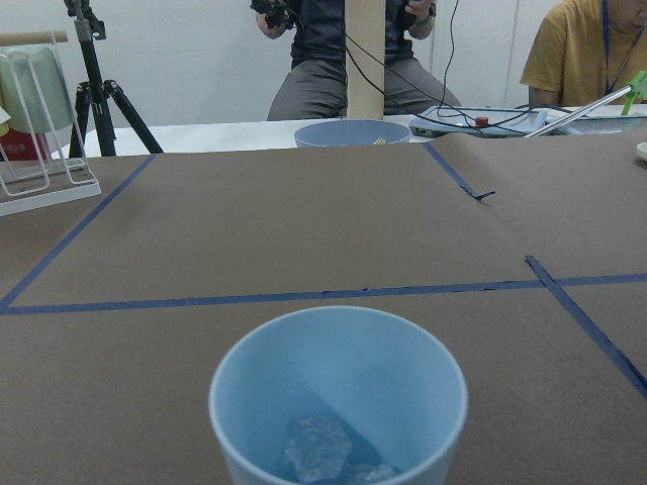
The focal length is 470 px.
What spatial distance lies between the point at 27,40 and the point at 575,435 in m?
0.606

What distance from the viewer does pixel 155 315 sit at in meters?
0.328

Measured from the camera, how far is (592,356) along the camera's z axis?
0.274m

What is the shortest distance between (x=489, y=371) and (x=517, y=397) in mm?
22

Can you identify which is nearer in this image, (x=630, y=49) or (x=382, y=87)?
(x=382, y=87)

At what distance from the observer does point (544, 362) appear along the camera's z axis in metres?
0.271

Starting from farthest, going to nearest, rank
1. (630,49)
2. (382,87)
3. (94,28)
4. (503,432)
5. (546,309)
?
(630,49) > (382,87) > (94,28) > (546,309) > (503,432)

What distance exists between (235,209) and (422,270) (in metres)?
0.219

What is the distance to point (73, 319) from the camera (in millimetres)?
327

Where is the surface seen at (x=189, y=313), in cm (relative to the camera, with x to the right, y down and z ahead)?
(-9.4, 4.8, 32.8)

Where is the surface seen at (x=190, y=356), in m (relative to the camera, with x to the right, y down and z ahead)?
(-0.082, 0.068, 0.288)

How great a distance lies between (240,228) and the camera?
1.487 feet

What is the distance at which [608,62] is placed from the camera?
1.520 metres

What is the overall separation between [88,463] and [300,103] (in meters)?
1.299

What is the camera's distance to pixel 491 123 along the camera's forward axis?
107.0cm

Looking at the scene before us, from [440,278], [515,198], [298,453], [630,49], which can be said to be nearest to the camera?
[298,453]

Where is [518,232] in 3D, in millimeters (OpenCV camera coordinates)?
(174, -11, 423)

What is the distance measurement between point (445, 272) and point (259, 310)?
0.147 meters

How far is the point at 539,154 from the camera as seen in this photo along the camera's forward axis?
0.630 m

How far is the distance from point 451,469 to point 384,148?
53.0cm

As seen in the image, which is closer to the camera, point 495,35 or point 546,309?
point 546,309

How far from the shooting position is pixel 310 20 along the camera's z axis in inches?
62.23

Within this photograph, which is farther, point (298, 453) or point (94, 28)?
point (94, 28)
